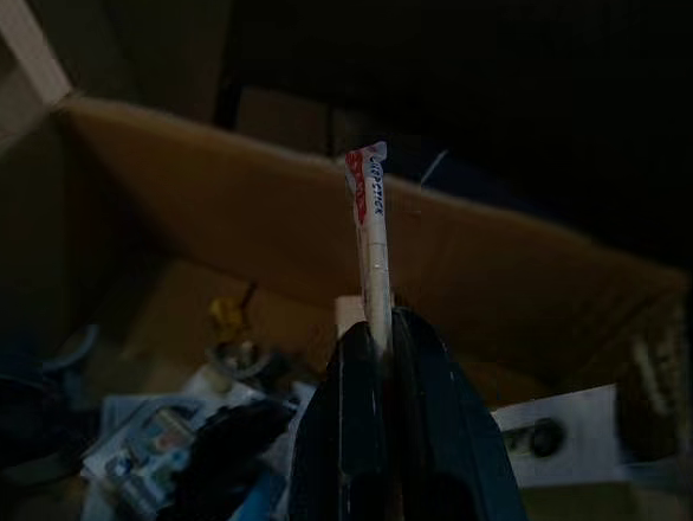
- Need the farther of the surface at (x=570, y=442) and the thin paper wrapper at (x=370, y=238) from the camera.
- The farther one is the surface at (x=570, y=442).
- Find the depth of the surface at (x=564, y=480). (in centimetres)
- Maybe 23.9 centimetres.
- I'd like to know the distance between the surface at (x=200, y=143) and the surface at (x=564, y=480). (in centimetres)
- Straight line: 29.2 centimetres.
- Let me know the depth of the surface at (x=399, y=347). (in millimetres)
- Around 92 millimetres.
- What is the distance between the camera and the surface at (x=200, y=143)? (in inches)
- Maybe 12.7 inches.
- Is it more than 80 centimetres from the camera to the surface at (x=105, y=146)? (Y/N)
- N.
